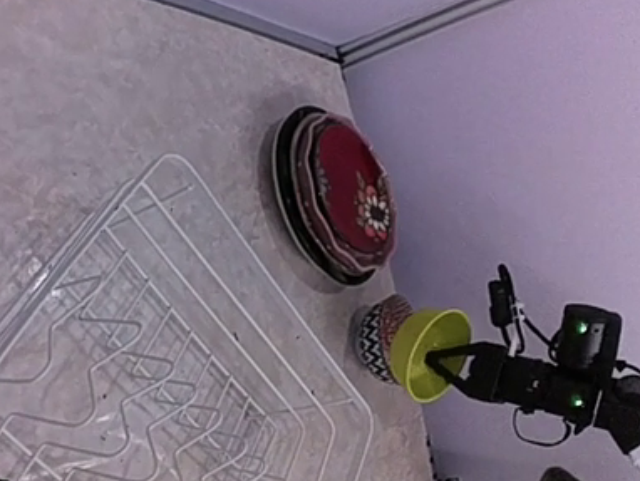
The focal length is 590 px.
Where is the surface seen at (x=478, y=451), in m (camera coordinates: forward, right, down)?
(0.914, 0.264, 0.346)

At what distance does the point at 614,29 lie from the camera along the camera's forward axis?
0.755 metres

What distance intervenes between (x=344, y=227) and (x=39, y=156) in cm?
35.3

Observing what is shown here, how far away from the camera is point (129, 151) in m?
0.498

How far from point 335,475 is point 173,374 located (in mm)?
268

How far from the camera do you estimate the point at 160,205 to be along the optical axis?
1.695 feet

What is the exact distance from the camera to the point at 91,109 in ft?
1.540

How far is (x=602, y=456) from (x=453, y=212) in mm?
455

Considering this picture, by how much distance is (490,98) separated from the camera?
86.4 cm

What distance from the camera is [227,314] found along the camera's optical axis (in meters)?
0.560

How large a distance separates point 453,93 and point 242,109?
389 millimetres

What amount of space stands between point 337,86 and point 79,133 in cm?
50.1

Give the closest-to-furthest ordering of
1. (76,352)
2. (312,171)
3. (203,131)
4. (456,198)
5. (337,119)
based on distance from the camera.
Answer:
(76,352) < (203,131) < (312,171) < (337,119) < (456,198)

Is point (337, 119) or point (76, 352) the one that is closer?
point (76, 352)

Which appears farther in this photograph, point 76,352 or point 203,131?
point 203,131

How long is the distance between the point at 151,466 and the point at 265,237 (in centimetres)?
28.2

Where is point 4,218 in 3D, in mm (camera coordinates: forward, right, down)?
(379, -223, -14)

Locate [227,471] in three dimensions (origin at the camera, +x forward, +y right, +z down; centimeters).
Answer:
(50.9, -8.2, 21.2)

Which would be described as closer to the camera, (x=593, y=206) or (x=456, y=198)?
(x=593, y=206)

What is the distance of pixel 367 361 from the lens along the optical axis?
0.740 m

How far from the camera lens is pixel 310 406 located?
0.639 m

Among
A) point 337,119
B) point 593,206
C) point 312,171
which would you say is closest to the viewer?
point 312,171

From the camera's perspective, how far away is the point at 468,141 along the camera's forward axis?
34.98 inches
